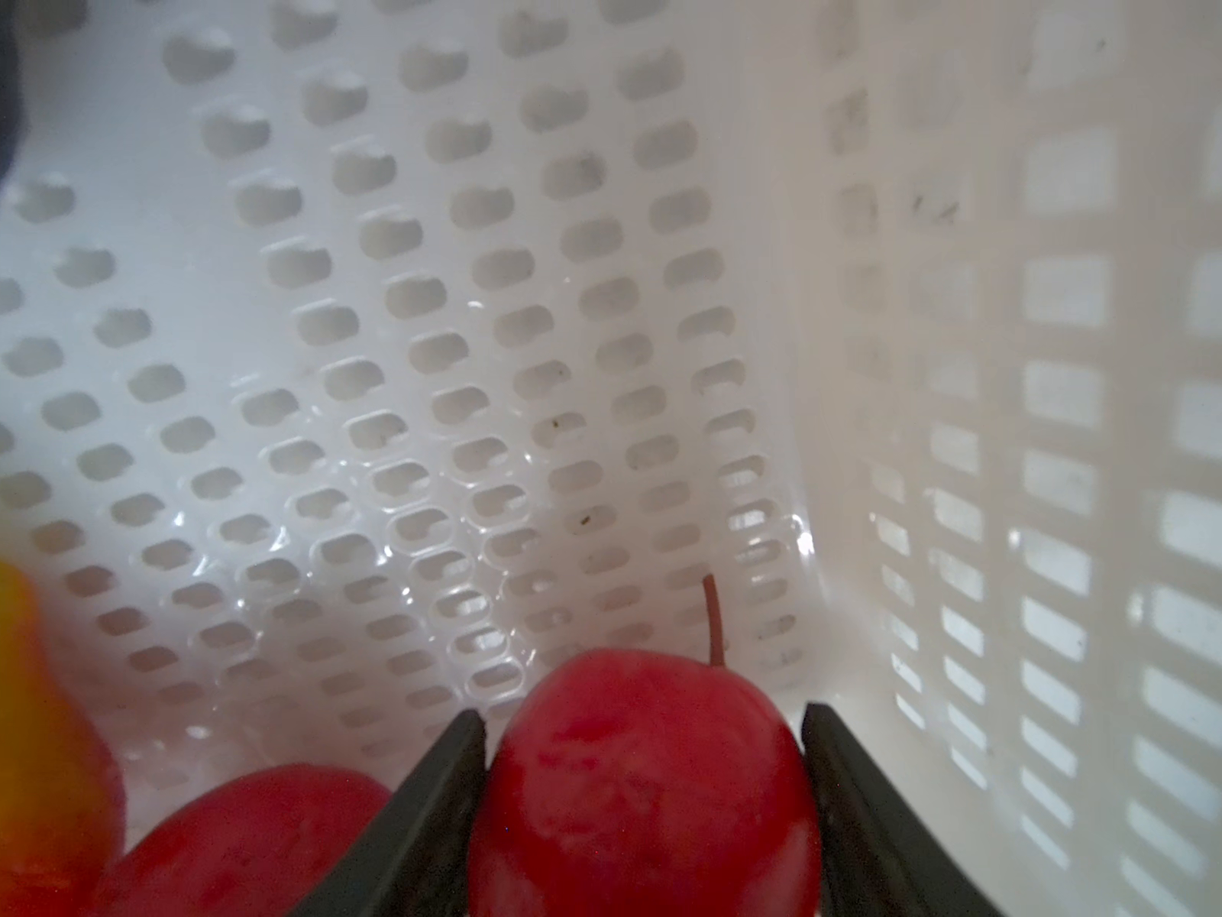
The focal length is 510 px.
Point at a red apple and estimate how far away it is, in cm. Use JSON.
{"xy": [647, 810], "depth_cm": 7.1}
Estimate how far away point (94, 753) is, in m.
0.100
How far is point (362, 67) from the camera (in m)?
0.077
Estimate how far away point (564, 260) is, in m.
0.089
